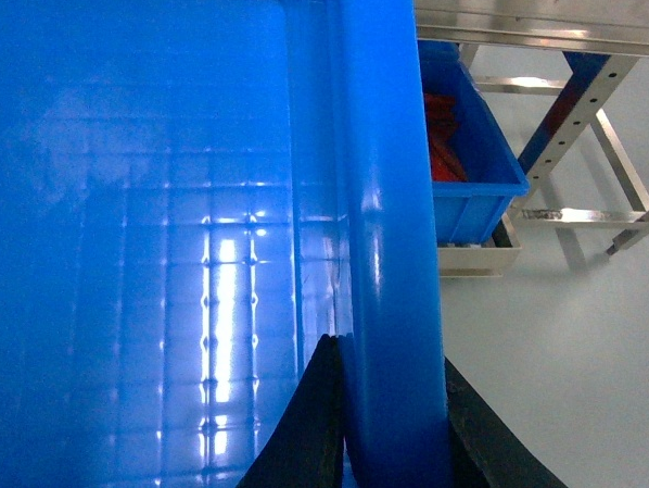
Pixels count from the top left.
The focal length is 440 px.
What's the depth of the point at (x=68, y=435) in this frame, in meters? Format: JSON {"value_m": 0.209}
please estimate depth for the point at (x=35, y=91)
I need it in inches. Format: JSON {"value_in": 10.0}
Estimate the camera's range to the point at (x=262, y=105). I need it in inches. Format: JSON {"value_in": 10.4}
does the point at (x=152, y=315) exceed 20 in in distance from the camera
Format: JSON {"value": false}
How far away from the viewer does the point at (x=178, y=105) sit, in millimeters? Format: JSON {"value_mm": 256}
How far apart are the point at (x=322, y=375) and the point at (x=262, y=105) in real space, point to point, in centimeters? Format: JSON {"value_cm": 21.6}
